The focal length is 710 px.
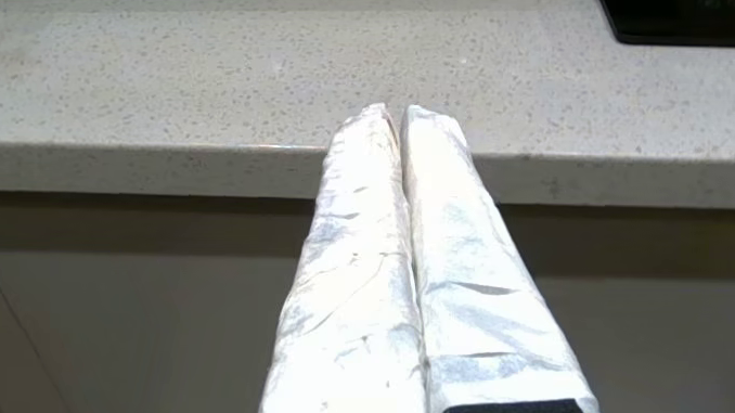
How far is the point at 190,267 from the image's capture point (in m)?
0.459

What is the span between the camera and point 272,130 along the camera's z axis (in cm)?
38.4

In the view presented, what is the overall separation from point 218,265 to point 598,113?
24.8 cm

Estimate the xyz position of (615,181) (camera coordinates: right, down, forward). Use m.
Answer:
(0.130, -0.013, 0.377)

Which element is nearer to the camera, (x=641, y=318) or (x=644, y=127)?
(x=644, y=127)

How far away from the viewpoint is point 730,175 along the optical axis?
37.1cm

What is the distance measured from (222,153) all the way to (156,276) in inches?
5.21

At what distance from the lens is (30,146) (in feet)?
1.264

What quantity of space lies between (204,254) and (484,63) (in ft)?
0.686

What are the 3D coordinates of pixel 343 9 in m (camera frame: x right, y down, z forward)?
(-0.016, -0.130, 0.458)

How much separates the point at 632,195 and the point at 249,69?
8.99 inches

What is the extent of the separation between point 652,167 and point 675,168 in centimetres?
1.2

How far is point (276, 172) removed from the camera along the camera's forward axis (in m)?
0.387

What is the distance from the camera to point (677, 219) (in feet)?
1.344

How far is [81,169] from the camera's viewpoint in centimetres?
39.4

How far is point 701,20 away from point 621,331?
20.8 cm

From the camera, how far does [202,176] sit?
1.288ft

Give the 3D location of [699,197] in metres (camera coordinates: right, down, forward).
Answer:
(0.176, -0.005, 0.382)

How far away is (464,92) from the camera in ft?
1.305
